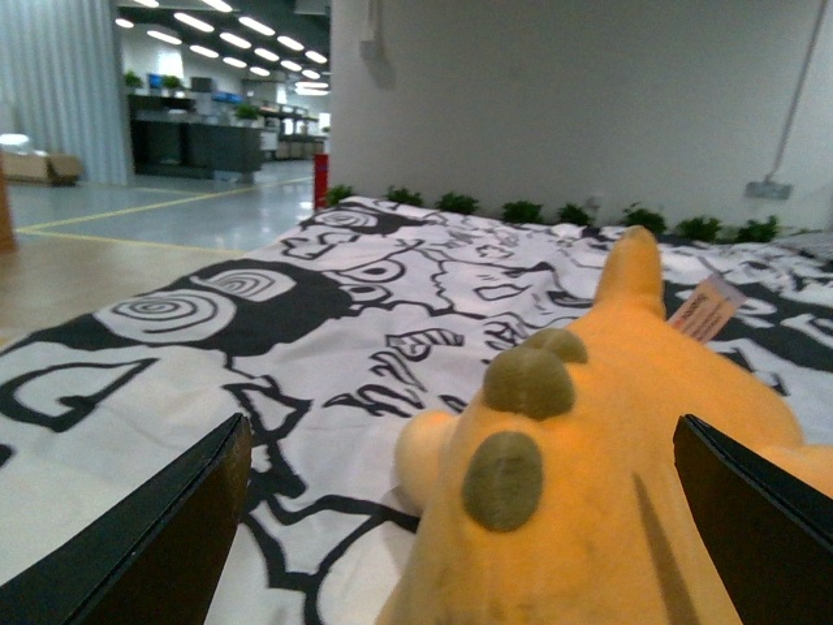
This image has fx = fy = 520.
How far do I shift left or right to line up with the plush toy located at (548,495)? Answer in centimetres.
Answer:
2.0 centimetres right.
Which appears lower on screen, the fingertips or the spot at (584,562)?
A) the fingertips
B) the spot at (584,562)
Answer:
B
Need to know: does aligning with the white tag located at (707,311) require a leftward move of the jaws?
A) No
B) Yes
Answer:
A
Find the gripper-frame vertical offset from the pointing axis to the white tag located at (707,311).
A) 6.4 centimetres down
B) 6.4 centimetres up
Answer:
A
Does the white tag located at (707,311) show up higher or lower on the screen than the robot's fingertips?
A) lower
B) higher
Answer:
B
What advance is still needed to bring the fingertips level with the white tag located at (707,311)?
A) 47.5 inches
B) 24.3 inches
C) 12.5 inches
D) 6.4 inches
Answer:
D
